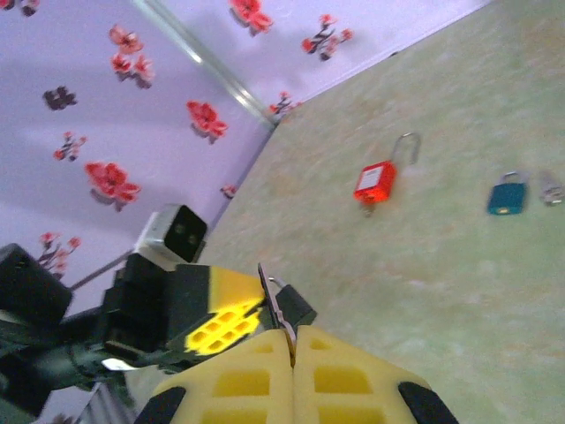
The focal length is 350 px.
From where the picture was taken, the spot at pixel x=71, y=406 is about 0.67 m away.
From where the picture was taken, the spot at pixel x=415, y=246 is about 0.32 m away.
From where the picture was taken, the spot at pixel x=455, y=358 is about 0.24 m away.
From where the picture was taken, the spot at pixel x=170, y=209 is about 0.29 m away.
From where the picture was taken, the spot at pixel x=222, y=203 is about 0.88 m away.
